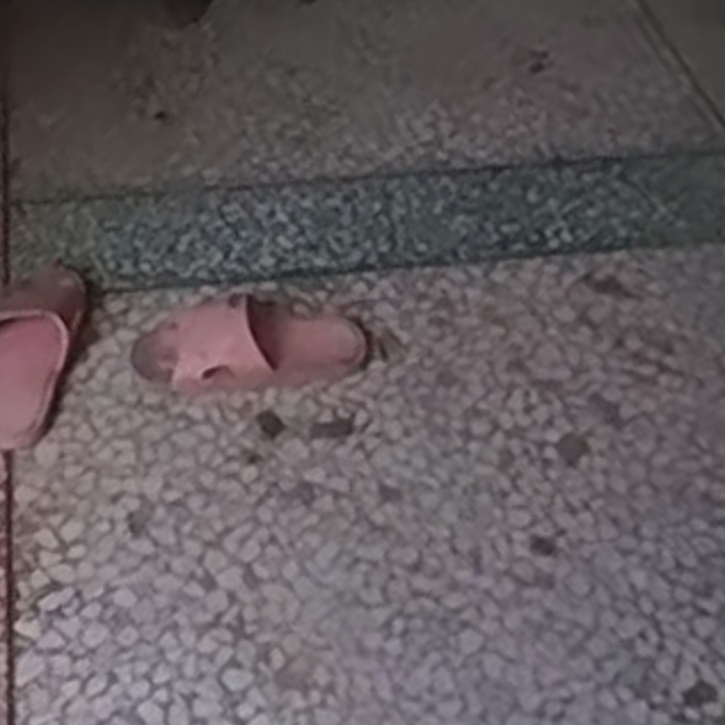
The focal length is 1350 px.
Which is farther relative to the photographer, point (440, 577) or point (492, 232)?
point (492, 232)

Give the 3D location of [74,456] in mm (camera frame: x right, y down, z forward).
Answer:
(-245, 80, 1135)

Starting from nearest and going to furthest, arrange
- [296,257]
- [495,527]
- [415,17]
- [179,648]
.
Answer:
1. [179,648]
2. [495,527]
3. [296,257]
4. [415,17]

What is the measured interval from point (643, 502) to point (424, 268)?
0.328 meters

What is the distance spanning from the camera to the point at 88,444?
114.5cm

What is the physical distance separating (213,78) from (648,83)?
0.499 m

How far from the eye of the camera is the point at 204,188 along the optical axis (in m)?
1.389

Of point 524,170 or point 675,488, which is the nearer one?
point 675,488

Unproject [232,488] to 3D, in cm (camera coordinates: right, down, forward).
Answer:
(-10.9, 10.5, 112.8)

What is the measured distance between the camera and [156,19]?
1.594 m

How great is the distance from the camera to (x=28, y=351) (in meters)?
1.182

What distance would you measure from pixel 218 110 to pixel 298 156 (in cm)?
11.7

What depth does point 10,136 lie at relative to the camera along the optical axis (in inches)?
55.97

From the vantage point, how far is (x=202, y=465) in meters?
1.140

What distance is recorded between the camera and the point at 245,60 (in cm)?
154.5

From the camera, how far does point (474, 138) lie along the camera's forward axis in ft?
4.858

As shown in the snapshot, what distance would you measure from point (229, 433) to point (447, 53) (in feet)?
2.033

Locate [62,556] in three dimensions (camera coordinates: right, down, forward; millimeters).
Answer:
(-238, 155, 1067)

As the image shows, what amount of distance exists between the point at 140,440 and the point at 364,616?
252 millimetres

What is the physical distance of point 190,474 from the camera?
1.132 meters

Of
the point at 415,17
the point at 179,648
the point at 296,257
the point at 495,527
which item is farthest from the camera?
the point at 415,17

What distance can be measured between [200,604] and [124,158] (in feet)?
1.830

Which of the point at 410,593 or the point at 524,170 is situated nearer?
the point at 410,593
